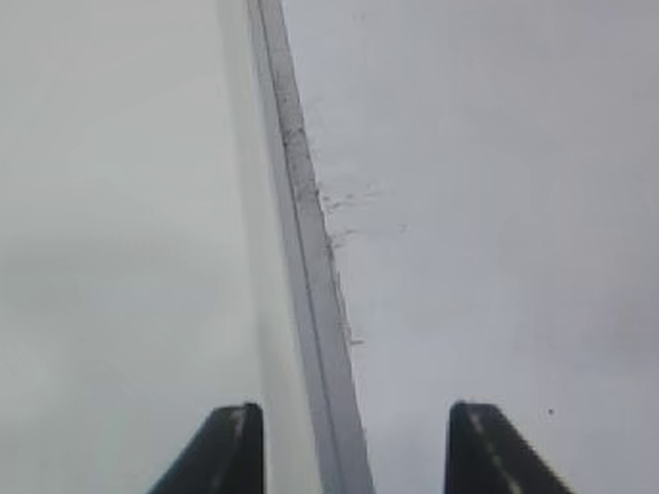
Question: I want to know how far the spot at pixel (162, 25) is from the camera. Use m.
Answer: 0.480 m

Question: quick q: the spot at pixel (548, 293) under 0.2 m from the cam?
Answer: no

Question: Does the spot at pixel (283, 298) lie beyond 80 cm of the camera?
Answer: no

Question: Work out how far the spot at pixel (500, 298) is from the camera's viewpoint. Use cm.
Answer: 36.0 cm

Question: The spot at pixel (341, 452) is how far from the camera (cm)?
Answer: 32.6 cm

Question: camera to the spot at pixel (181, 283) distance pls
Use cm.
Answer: 38.0 cm

